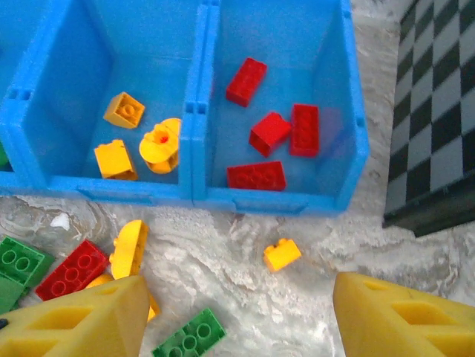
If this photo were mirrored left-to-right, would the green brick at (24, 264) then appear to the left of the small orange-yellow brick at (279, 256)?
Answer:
No
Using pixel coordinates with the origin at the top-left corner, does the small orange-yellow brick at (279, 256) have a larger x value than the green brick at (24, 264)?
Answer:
Yes
